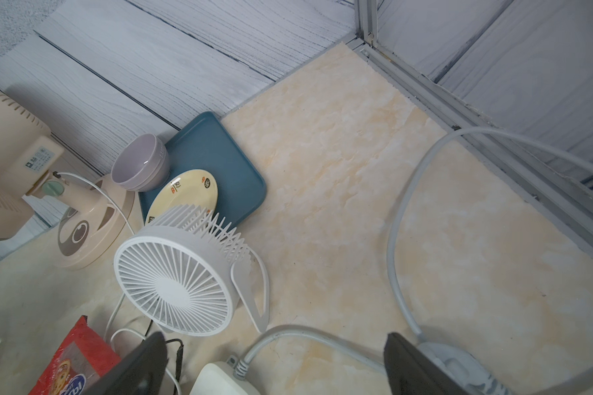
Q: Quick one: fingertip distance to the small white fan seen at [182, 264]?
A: 13.1cm
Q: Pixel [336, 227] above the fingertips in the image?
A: yes
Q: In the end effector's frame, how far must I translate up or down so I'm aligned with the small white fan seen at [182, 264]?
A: down by 4.3cm
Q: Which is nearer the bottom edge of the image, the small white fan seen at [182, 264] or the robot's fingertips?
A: the robot's fingertips
